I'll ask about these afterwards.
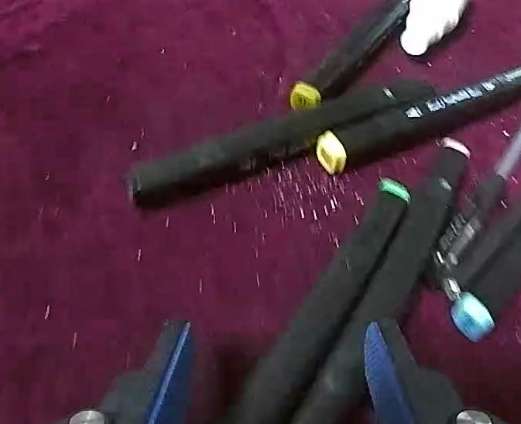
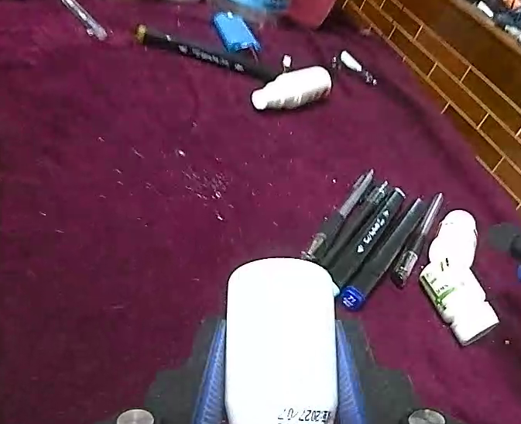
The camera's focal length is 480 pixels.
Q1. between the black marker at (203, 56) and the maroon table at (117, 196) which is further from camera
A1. The black marker.

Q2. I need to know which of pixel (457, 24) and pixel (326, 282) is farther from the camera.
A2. Pixel (457, 24).

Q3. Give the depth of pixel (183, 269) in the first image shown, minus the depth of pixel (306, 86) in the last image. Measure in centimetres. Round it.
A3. -26 cm.

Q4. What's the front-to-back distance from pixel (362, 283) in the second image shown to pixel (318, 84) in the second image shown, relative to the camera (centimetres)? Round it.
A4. 15 cm.

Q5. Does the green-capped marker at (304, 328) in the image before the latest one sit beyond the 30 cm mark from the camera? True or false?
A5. False.

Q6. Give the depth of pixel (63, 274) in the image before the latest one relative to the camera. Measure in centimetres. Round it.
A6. 16 cm.

